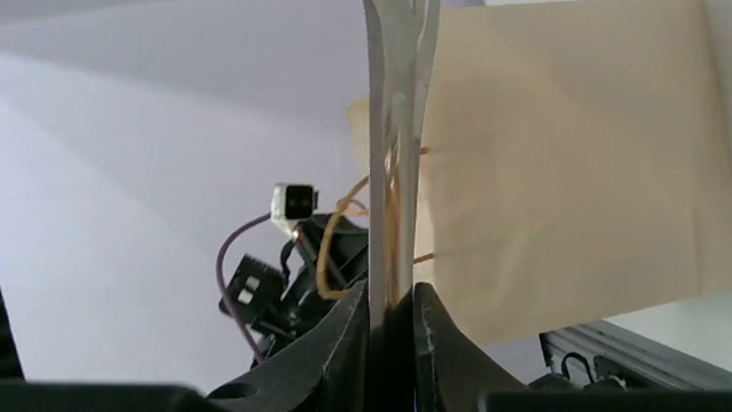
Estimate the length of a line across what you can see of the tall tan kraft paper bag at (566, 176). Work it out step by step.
Physical size: about 26.0 cm
Opposite edges: (538, 4), (591, 320)
Apparent size = sqrt((591 - 538)^2 + (320 - 4)^2) = 320 px
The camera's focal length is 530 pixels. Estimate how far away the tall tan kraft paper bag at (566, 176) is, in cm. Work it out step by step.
Distance from the camera = focal length * physical size / apparent size = 530 * 26.0 / 320 = 43.1 cm
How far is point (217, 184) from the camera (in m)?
0.95
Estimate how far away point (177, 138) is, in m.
0.93
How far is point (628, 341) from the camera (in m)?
0.74
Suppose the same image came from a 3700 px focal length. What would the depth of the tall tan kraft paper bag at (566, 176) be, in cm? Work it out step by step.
Distance from the camera = focal length * physical size / apparent size = 3700 * 26.0 / 320 = 300.6 cm
